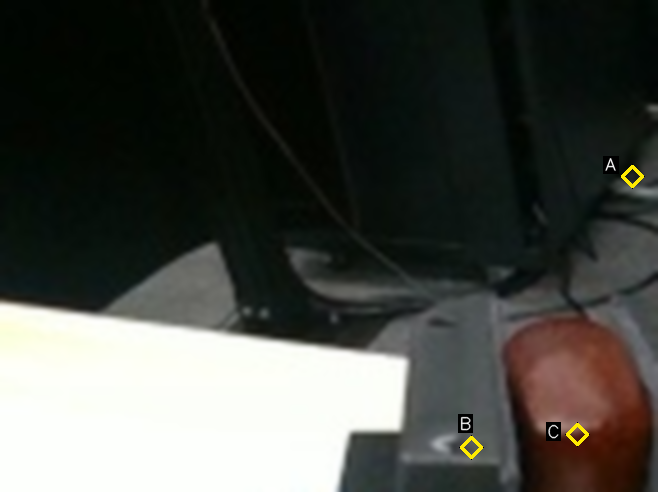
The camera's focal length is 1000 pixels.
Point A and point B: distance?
207 centimeters
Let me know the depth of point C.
8 centimeters
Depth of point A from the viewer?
204 centimeters
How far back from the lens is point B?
7 centimeters
